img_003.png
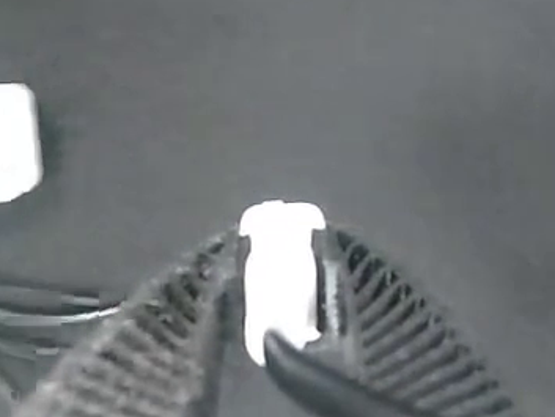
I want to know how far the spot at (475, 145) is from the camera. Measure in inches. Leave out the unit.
8.9
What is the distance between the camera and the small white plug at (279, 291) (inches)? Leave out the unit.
4.7
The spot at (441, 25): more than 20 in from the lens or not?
No.
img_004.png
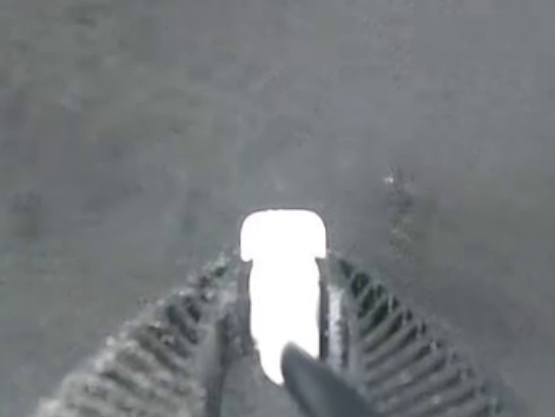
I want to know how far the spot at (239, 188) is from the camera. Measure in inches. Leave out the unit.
6.8
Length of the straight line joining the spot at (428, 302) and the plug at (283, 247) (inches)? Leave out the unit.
2.6
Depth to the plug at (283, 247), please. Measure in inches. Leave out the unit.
4.9
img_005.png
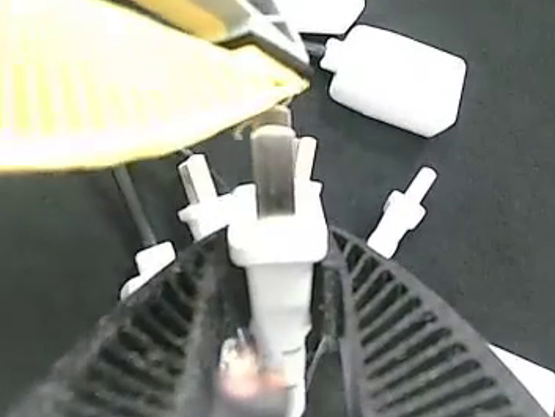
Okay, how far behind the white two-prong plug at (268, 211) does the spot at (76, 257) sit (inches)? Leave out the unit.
4.9
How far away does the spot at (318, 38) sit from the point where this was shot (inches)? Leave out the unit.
11.1
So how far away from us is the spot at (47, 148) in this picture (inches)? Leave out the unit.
3.1
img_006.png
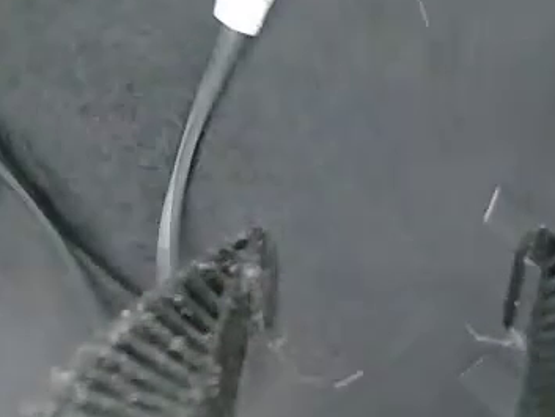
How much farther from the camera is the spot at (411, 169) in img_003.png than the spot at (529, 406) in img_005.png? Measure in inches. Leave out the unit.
5.4
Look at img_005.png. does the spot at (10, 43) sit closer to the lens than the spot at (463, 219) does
Yes.
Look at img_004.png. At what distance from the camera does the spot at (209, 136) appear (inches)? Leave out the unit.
6.8
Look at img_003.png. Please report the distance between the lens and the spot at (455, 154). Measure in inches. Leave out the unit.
8.9
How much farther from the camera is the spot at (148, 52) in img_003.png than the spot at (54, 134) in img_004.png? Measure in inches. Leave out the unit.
1.6
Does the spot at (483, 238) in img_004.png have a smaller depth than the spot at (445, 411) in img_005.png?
No.
